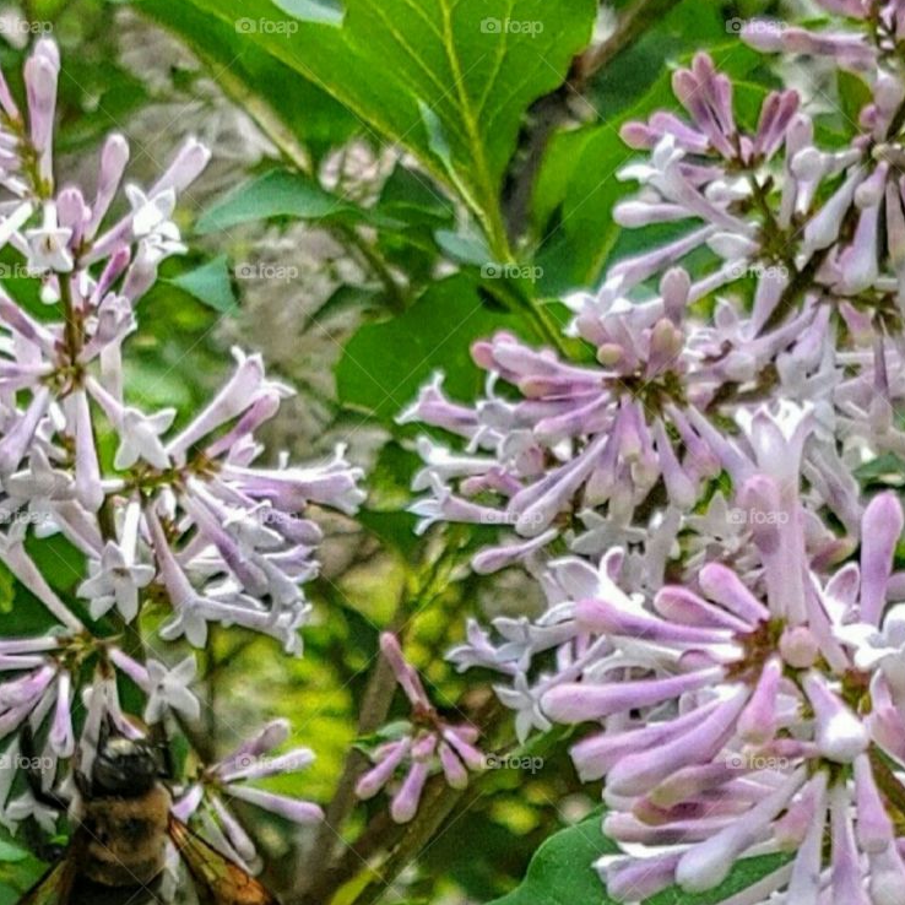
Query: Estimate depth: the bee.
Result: 0.263 meters
